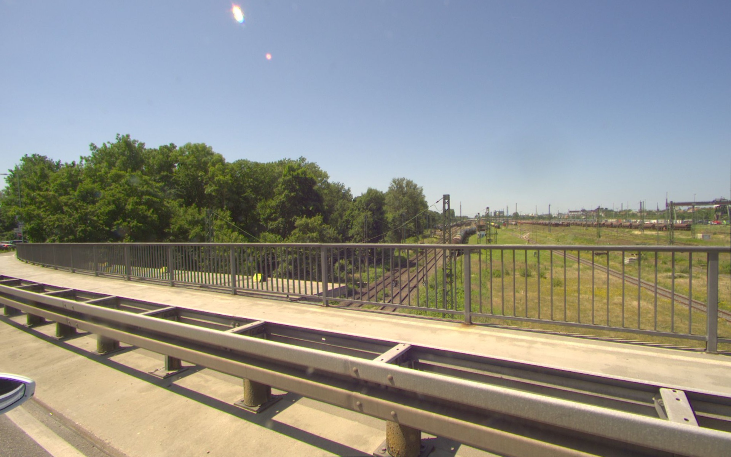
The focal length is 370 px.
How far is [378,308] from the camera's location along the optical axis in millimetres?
43789

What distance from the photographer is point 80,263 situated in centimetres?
1256

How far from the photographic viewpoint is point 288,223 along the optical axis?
220ft

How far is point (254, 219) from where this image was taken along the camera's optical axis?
6872 cm

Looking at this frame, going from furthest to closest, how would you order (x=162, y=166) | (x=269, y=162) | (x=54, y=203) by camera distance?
(x=269, y=162)
(x=162, y=166)
(x=54, y=203)

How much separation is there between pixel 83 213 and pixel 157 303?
39681mm

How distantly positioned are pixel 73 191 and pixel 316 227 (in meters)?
27.8

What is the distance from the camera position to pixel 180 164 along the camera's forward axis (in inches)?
2718

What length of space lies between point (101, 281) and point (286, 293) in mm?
6801

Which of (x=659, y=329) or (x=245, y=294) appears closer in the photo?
(x=245, y=294)

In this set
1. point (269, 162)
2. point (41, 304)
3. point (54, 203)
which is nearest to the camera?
point (41, 304)

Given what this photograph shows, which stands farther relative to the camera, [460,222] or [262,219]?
[262,219]

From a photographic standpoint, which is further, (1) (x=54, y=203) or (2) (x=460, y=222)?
(2) (x=460, y=222)

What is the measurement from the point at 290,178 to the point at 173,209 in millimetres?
22378

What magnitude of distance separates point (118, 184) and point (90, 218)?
9111 mm

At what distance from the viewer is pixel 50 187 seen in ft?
139

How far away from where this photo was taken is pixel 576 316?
119ft

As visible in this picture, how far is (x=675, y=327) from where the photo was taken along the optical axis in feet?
105

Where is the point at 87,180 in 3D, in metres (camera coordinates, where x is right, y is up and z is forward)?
(-32.56, 6.20, 43.76)

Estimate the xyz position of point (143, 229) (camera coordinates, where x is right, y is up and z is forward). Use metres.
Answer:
(-25.19, 0.69, 42.39)

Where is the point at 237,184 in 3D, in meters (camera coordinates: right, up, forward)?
(-25.19, 9.65, 73.08)

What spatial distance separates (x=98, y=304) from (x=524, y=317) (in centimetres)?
3825

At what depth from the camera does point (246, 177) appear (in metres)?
77.2
